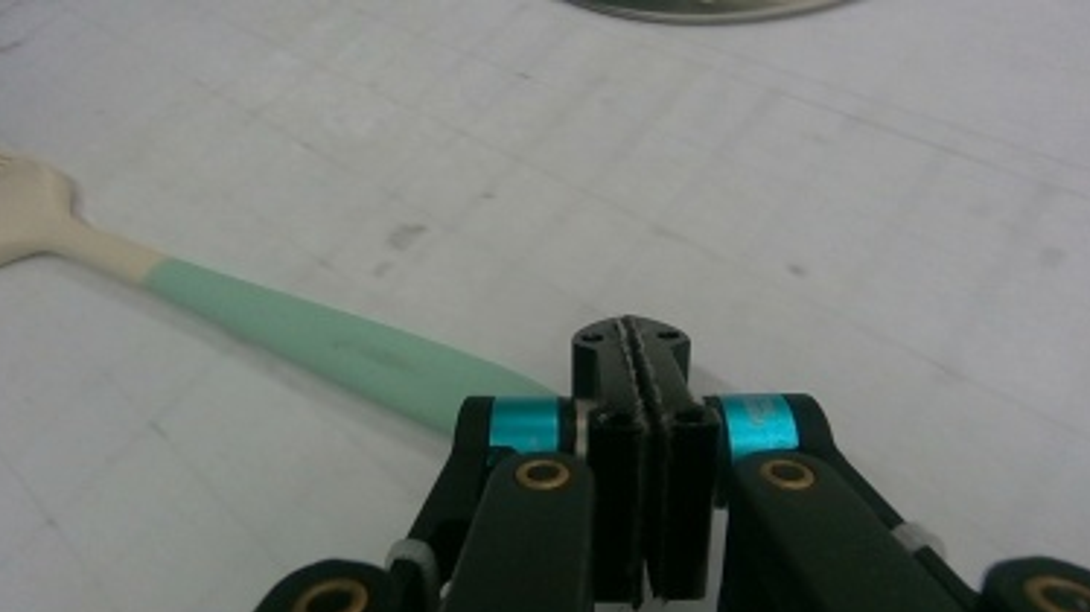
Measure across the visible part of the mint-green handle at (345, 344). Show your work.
Real size ≈ 1.4 cm
Edge pixels: (332, 381), (355, 318)
Size in pixels = sqrt((355 - 332)^2 + (381 - 318)^2) = 67 px
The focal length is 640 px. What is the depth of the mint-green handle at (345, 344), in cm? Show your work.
Distance = focal length * real size / size in pixels = 640 * 1.4 / 67 = 13.4 cm
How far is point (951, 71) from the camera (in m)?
0.141
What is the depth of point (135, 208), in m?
0.163
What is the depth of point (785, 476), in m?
0.068
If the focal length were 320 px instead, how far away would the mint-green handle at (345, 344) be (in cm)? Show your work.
Distance = focal length * real size / size in pixels = 320 * 1.4 / 67 = 6.7 cm
